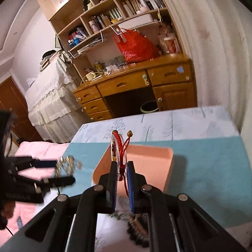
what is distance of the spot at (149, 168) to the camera I'd say 10.9 inches.
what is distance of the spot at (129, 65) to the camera I'd say 38.8 inches.
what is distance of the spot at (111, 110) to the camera I'd say 48.9 inches.
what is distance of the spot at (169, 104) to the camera I'd say 37.9 inches.
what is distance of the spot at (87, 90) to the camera I'd say 44.4 inches.
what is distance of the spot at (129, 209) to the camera I'd say 8.4 inches.
